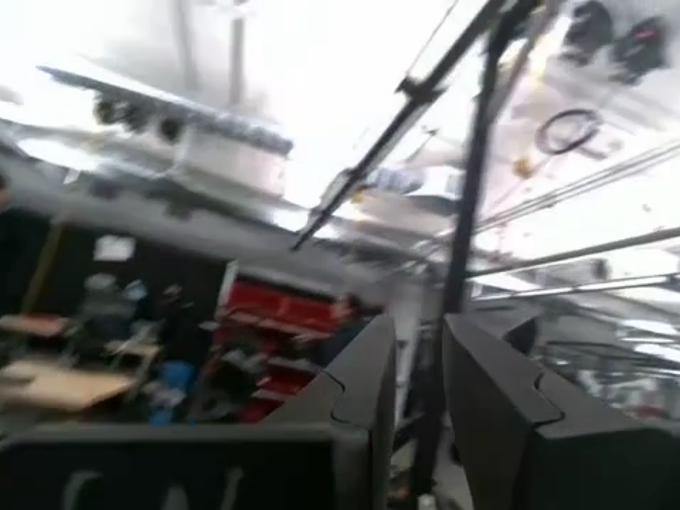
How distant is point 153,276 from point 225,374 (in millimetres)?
4563

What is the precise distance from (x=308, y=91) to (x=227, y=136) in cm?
103.5

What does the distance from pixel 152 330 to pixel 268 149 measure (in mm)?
2068

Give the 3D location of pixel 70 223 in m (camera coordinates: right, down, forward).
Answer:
(-2.704, -0.320, 4.839)

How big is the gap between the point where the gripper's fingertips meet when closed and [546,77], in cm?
321.2

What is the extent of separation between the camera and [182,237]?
16.646 ft

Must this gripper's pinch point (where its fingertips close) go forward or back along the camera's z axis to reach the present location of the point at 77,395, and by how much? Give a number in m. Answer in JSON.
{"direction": "forward", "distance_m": 1.704}

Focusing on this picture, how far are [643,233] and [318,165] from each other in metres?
2.989

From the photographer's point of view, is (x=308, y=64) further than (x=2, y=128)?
No

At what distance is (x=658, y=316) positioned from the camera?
4.497m

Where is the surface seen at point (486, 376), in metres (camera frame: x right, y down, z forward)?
(0.024, 0.020, 0.073)

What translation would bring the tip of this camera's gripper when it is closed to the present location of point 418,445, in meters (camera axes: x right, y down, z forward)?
(0.124, 0.326, 0.711)

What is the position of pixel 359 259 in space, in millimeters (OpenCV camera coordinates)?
(237, 59, 5418)

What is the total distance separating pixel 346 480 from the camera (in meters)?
0.039

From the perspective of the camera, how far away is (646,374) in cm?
433.1

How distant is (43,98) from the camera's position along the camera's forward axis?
434.3cm

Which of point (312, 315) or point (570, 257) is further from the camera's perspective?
point (312, 315)

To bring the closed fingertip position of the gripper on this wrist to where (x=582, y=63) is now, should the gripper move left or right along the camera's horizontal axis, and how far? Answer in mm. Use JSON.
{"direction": "right", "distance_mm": 1439}

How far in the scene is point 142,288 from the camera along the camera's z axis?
478.8 cm

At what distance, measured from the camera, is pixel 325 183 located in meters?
4.639

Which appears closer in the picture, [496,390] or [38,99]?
[496,390]

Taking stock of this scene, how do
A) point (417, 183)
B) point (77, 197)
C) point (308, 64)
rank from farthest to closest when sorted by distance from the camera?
point (77, 197) → point (417, 183) → point (308, 64)

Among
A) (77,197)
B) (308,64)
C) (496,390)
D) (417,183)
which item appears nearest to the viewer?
(496,390)

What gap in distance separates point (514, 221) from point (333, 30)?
2390 mm

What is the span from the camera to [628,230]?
3.786 metres

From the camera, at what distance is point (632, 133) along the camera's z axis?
9.653 feet

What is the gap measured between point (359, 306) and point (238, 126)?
7.736ft
